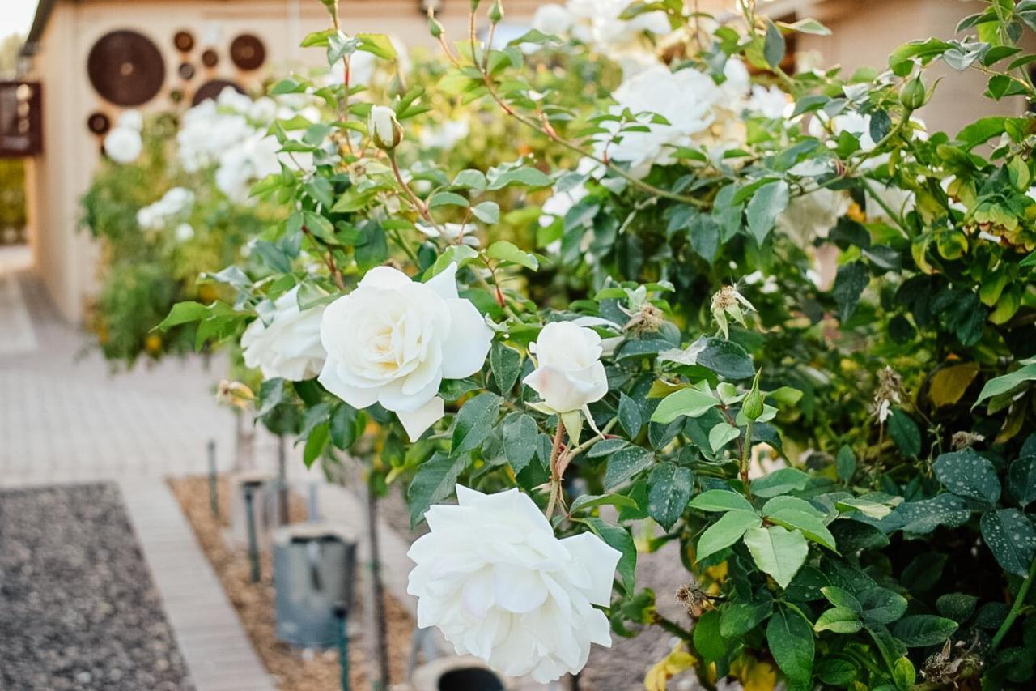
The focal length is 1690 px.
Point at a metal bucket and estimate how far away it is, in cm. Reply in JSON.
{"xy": [311, 582], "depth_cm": 455.7}
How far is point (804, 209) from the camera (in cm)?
279.9
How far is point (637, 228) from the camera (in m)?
2.924
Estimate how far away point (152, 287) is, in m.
5.328
